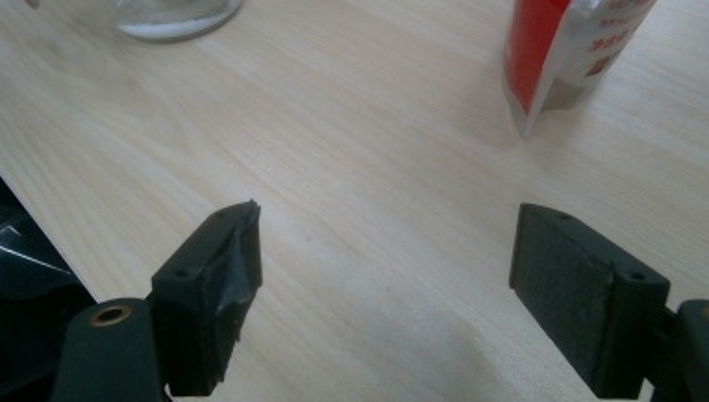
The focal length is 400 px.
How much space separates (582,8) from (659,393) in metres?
0.107

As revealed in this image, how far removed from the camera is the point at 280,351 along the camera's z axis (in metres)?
0.129

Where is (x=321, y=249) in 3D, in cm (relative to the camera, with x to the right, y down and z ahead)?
(-1.2, 1.8, 14.8)

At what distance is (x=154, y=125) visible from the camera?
0.189 m

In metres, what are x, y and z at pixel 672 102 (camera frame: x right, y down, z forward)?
(0.142, -0.044, 0.180)

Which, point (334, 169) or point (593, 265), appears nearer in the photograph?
point (593, 265)

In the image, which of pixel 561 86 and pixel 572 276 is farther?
pixel 561 86

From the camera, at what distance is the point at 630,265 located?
0.070 meters

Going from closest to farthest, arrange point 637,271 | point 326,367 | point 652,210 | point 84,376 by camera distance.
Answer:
point 84,376 < point 637,271 < point 326,367 < point 652,210

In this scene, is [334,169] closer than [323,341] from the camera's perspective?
No

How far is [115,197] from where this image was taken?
166mm

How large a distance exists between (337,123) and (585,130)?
0.108 m

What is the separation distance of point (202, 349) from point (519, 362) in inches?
3.94

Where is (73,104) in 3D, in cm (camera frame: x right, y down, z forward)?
(-14.2, -4.9, 20.0)

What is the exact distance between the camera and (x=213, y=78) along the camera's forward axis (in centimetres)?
20.5

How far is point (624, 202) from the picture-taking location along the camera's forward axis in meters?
0.152

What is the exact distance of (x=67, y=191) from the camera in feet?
0.554

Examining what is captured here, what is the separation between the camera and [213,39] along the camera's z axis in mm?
221

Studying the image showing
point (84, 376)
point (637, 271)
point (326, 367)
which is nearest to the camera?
point (84, 376)

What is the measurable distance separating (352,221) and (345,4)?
14.6cm

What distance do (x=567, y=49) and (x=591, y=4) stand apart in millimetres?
18

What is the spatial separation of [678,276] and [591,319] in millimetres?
92

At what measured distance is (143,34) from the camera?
0.229 meters
